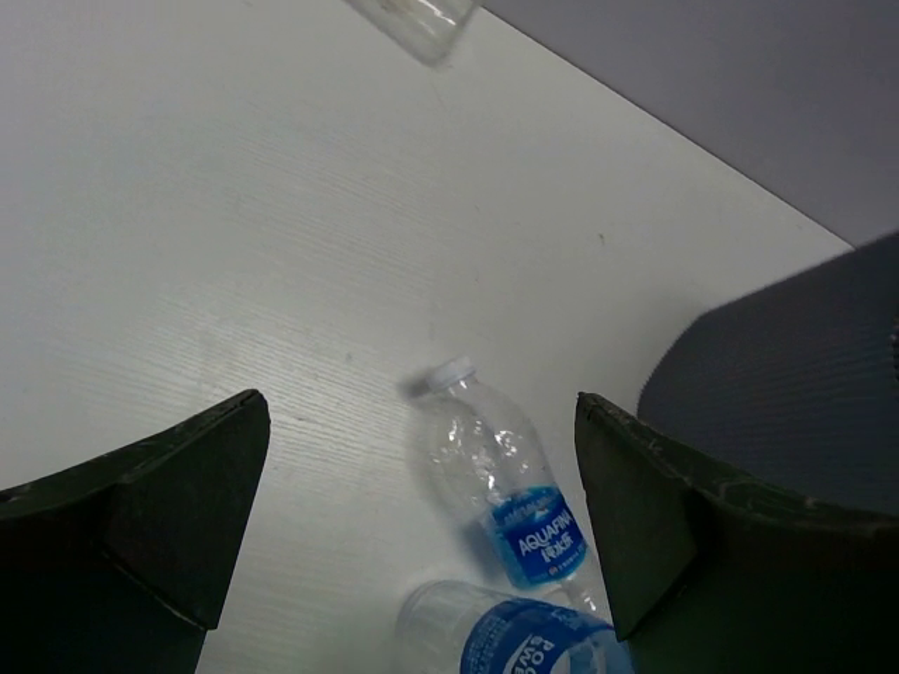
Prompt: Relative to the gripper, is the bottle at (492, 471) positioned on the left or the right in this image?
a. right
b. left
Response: a

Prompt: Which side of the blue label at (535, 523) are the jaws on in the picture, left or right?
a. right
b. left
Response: b

